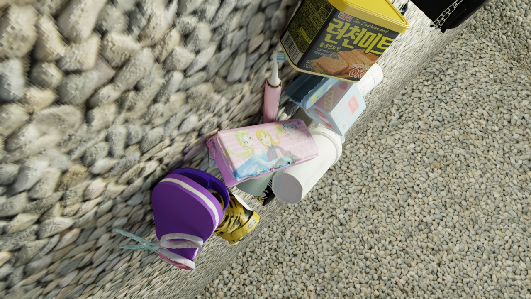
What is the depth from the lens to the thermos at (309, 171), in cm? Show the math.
Edges: (334, 132), (280, 200)
Real span across the line of sight: about 18.6 cm
Apparent span = sqrt((334 - 280)^2 + (200 - 132)^2) = 87 px
Focal length: about 380 px
Distance from the camera = focal length * real span / apparent span = 380 * 18.6 / 87 = 81.2 cm
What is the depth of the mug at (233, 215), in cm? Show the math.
Edges: (245, 203), (228, 242)
Real span across the line of sight: about 11.1 cm
Apparent span = sqrt((245 - 228)^2 + (242 - 203)^2) = 43 px
Distance from the camera = focal length * real span / apparent span = 380 * 11.1 / 43 = 98.1 cm
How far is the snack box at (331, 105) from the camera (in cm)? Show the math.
Edges: (356, 83), (323, 125)
Real span across the line of sight: about 10.0 cm
Apparent span = sqrt((356 - 323)^2 + (125 - 83)^2) = 53 px
Distance from the camera = focal length * real span / apparent span = 380 * 10.0 / 53 = 71.7 cm
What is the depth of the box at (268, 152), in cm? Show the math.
Edges: (214, 162), (308, 130)
Real span across the line of sight: about 16.9 cm
Apparent span = sqrt((308 - 214)^2 + (162 - 130)^2) = 99 px
Distance from the camera = focal length * real span / apparent span = 380 * 16.9 / 99 = 64.9 cm
